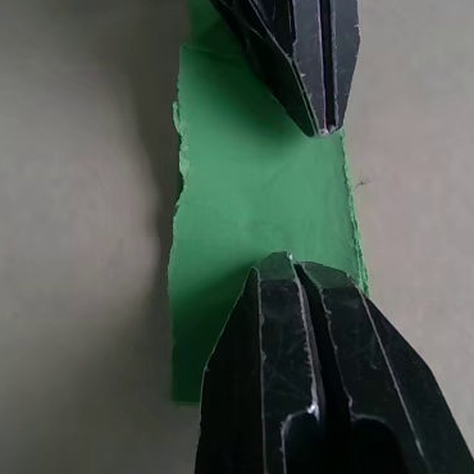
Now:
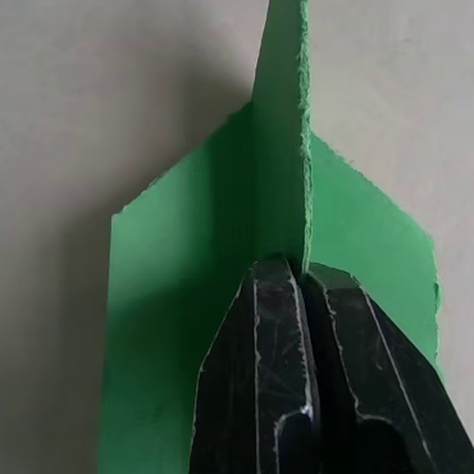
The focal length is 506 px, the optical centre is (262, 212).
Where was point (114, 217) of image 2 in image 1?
moved
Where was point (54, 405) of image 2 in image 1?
[163, 228]
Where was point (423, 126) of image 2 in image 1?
out of view
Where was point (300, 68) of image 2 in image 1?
moved
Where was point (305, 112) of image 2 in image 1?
moved
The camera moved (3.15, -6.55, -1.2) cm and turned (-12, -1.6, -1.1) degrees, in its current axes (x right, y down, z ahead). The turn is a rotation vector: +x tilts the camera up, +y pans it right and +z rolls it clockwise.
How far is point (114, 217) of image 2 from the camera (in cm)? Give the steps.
In image 1: it moved, so can't triangulate
Estimated depth ≈ 10.7 cm
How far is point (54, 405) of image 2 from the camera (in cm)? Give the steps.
In image 1: (163, 228)
Lens distortion: small
With the camera's turn undone = (163, 228) rotated by (12, 1.6, 1.1) degrees = (177, 119)
Parallax in y = 119 - 405 = -286 px
Pixels from centre = 119 - 212 = -93 px
Depth = (focal length · move down - pixels from centre · move ahead) / parallax = (506 · (-6.55) - (-93) · (-1.2)) / (-286) = (-3314.3 - 111.6) / (-286) = -3425.9 / (-286) = 12.0 cm
